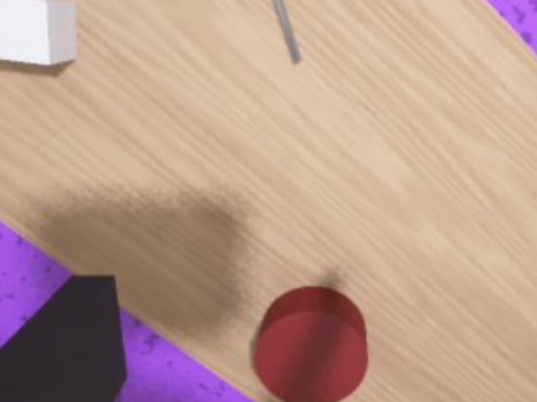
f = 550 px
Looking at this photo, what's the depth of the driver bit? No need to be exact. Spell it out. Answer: Twenty-six centimetres
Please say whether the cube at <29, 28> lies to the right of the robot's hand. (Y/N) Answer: N
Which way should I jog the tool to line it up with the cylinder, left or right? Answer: Left
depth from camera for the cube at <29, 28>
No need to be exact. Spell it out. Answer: Twenty-four centimetres
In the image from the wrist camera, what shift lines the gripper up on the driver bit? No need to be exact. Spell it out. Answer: Three centimetres to the left, four centimetres up
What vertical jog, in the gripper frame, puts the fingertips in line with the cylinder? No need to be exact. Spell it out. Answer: Twelve centimetres down
